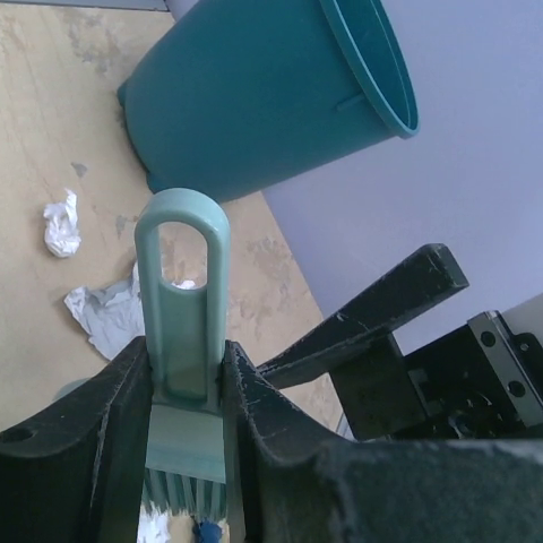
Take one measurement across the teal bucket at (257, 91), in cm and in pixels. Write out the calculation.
Physical span: about 32.9 cm
Opposite edges: (128, 130), (394, 37)
Apparent span = sqrt((394 - 128)^2 + (130 - 37)^2) = 282 px
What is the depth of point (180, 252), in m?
0.542
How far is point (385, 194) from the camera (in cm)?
68.5
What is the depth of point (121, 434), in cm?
8.6
